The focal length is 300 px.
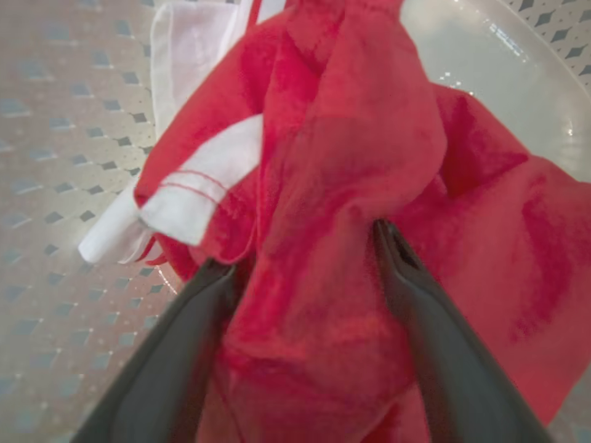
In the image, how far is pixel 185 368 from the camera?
0.215ft

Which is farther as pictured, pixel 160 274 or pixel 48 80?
pixel 160 274

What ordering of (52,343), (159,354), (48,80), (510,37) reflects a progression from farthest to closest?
(510,37)
(52,343)
(48,80)
(159,354)

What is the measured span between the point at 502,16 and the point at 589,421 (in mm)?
201

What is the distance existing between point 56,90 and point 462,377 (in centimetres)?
13.3

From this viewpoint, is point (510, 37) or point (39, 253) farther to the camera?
point (510, 37)

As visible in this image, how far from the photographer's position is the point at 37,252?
4.29 inches

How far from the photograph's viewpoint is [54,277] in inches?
4.54

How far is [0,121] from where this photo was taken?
82 mm

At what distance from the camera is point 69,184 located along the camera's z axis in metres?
0.113

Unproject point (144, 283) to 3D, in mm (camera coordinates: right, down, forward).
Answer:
(-75, 31, 154)

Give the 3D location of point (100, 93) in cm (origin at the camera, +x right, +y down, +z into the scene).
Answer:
(-6.9, -4.6, 10.5)

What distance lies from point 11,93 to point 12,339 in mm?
77

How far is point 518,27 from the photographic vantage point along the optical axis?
6.19 inches

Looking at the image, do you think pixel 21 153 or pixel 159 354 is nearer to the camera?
pixel 159 354

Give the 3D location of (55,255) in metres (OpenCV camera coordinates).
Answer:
(-0.092, 0.013, 0.116)

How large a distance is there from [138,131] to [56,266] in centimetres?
6.3

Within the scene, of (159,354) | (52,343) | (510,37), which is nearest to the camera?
(159,354)

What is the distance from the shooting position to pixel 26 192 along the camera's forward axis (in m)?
0.100

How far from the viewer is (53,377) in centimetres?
10.3

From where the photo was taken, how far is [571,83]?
6.18 inches

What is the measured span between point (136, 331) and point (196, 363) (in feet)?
0.286

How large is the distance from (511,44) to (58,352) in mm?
266
